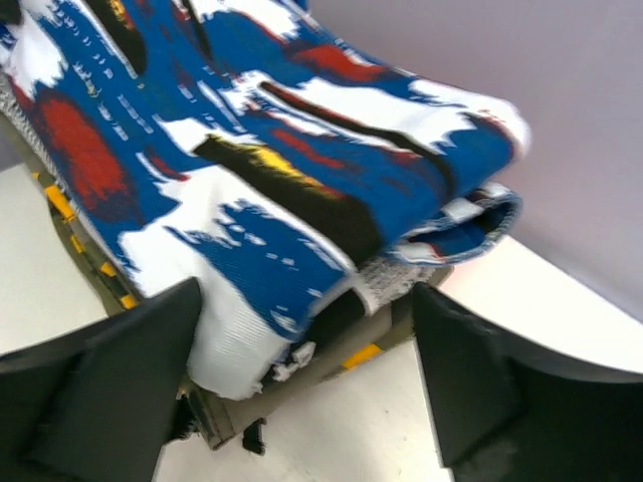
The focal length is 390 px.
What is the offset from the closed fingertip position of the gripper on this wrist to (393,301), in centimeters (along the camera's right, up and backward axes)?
(4.8, -1.5, -8.1)

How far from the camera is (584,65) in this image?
247mm

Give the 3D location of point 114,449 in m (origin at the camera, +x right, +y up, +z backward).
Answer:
(-0.047, -0.046, -0.088)

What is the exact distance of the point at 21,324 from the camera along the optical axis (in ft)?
0.887

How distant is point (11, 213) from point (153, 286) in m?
0.261

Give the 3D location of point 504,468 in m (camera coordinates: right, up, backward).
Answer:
(0.036, -0.044, -0.077)

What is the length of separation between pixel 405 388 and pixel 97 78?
28.3cm

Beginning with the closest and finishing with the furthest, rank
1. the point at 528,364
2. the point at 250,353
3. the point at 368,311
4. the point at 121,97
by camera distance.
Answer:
the point at 528,364, the point at 250,353, the point at 368,311, the point at 121,97

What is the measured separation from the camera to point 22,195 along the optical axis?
13.45 inches

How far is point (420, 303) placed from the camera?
0.139 m

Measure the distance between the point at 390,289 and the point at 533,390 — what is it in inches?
5.45

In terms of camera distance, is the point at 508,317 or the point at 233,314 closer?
the point at 233,314

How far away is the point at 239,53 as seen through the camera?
0.265 metres

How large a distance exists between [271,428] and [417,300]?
0.495 feet

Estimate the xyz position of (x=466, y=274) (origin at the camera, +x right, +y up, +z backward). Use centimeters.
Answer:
(11.9, -2.3, -32.4)

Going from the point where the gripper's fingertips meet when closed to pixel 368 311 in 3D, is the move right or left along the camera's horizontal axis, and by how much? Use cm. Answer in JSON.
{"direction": "right", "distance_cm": 2.9}

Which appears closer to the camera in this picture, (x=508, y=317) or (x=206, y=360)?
(x=206, y=360)

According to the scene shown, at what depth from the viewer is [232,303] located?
146mm

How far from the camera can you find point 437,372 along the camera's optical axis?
0.118 metres

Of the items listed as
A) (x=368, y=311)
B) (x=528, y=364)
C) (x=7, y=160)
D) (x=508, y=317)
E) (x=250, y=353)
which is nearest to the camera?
(x=528, y=364)

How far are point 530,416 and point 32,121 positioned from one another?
0.306 metres

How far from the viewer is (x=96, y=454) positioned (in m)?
0.082

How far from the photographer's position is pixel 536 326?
0.298 meters

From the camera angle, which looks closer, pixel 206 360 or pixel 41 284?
pixel 206 360

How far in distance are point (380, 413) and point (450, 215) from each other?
0.475 feet

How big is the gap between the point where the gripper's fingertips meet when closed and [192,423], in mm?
112

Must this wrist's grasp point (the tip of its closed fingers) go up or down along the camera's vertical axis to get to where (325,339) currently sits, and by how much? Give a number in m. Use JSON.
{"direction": "down", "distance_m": 0.026}
